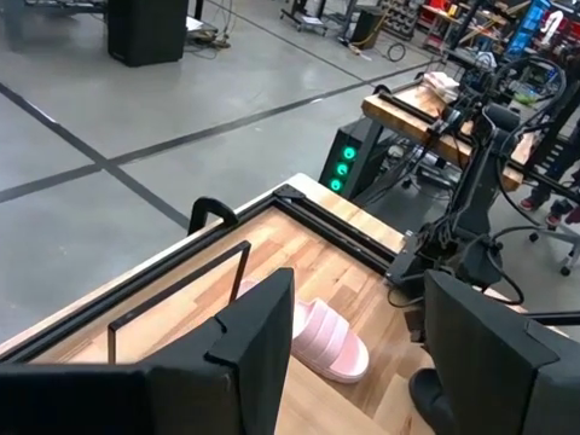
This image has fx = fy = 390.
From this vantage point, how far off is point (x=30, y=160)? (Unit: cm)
Estimated at 219.4 centimeters.
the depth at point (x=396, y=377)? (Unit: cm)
64.4 centimeters or so.
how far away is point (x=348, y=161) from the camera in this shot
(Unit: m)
That's 2.355 meters.
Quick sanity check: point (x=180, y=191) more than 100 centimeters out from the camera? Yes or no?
yes
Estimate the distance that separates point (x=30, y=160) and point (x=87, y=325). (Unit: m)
It's about 1.989 meters.
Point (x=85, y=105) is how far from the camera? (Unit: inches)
I'd estimate 108.7 inches.
